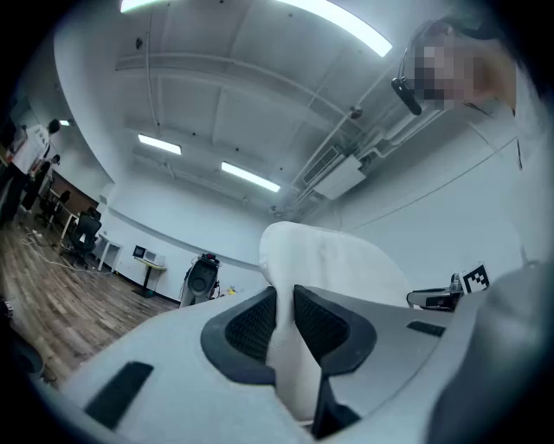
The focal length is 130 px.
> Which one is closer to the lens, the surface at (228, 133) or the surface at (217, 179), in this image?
The surface at (228, 133)
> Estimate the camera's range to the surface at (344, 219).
Around 2.37 m
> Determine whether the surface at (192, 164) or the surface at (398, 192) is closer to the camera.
The surface at (398, 192)
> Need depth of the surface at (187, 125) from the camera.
Around 2.05 m
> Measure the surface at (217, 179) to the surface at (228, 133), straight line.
Around 1.26 m
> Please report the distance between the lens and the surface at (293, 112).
Around 1.69 m
